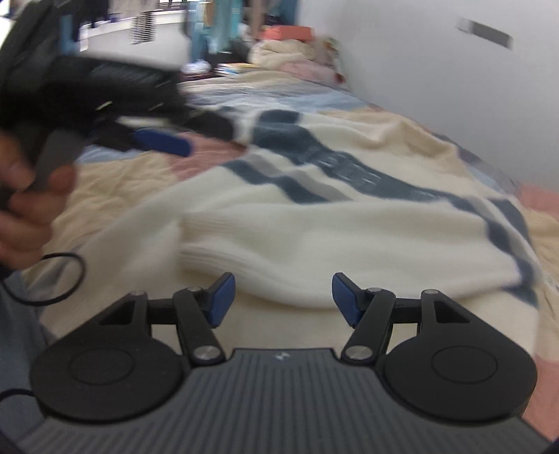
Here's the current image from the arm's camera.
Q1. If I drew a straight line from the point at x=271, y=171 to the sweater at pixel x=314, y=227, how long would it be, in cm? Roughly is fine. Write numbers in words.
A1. Thirteen centimetres.

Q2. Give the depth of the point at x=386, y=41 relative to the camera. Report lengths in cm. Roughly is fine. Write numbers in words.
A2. One hundred forty centimetres.

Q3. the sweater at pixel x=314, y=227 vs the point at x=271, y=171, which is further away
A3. The point at x=271, y=171.

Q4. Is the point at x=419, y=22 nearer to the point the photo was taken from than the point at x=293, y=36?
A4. Yep.

